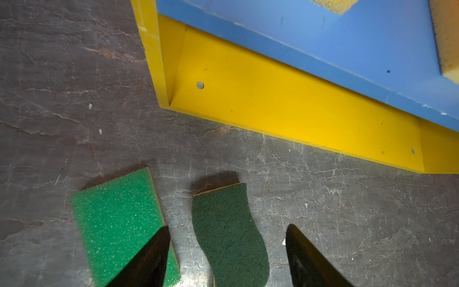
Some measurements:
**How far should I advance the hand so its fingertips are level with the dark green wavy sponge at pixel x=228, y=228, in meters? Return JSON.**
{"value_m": 0.059}

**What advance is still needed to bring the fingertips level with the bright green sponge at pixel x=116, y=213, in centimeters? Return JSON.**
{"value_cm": 4.9}

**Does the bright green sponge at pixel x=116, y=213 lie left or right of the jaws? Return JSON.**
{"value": "left"}

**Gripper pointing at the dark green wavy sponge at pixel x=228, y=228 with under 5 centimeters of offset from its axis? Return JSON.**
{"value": false}

